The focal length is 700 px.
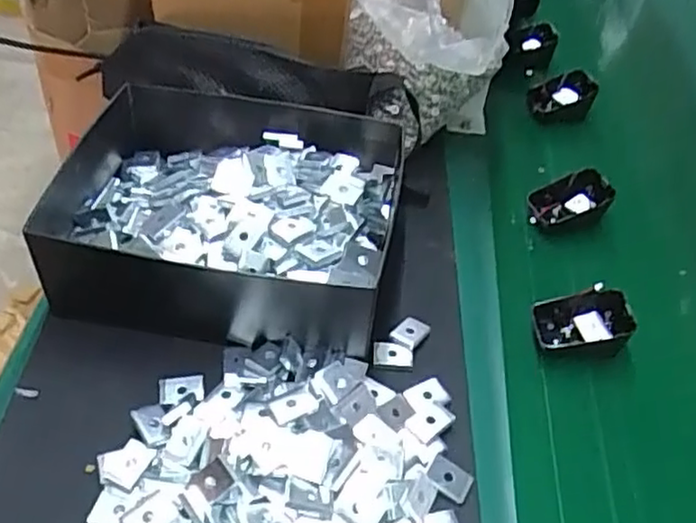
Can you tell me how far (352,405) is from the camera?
1.463ft

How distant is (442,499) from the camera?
0.423 meters

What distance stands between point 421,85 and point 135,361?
0.328 meters

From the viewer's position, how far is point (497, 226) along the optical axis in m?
0.621

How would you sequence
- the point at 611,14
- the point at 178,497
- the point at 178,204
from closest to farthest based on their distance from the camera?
the point at 178,497, the point at 178,204, the point at 611,14

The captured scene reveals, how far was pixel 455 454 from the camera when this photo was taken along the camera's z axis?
442 millimetres

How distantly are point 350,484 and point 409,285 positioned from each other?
0.570ft

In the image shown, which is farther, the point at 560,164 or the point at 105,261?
the point at 560,164

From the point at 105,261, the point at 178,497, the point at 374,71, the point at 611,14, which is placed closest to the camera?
the point at 178,497

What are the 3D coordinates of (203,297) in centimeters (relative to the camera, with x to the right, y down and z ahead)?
(-9.5, 2.3, 46.0)

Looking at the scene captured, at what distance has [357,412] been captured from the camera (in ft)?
1.458

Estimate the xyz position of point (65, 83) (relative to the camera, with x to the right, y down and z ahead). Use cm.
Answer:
(-47.2, -29.7, 116.4)

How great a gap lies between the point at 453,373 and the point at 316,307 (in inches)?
4.37

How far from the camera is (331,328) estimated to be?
46.3 centimetres

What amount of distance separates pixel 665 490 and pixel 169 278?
0.960m

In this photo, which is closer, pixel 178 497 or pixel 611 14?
pixel 178 497

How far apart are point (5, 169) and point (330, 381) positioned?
61.31 inches

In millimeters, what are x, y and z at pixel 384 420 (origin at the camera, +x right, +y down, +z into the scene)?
(23, 102, 447)

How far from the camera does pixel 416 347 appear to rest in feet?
1.645

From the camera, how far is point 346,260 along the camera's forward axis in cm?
46.8

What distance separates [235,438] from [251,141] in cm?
25.2

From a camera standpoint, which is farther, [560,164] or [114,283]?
[560,164]

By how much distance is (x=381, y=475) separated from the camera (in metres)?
0.415
